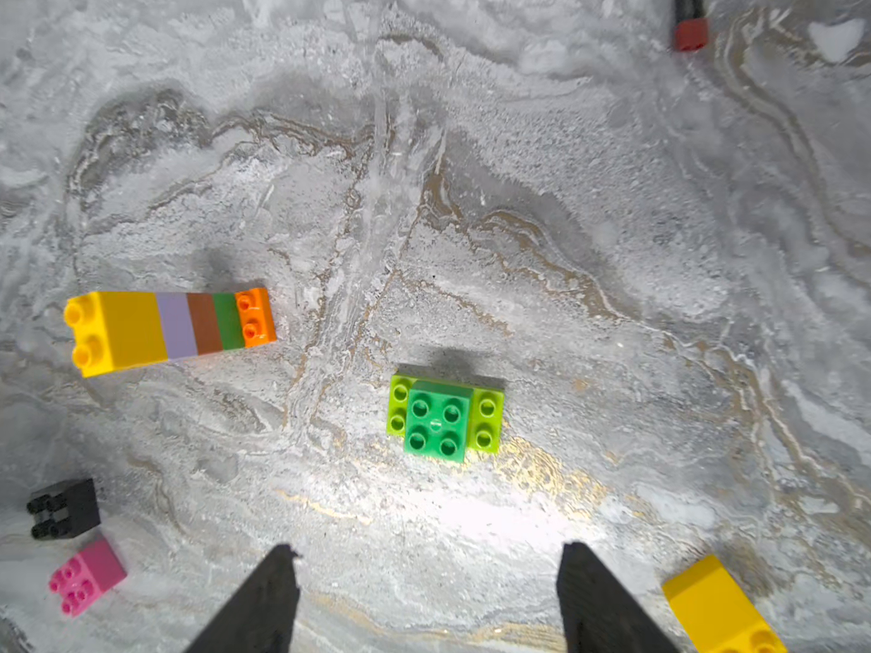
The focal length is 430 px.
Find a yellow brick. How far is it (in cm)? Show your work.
Pixel: (735, 640)
Endpoints: (694, 644), (750, 601)
Apparent size = sqrt((750 - 694)^2 + (644 - 601)^2) = 71 px
Real size: about 3.1 cm
Depth = focal length * real size / apparent size = 430 * 3.1 / 71 = 18.8 cm
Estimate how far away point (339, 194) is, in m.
0.252
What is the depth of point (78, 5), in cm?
28.6
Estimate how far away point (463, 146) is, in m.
0.235
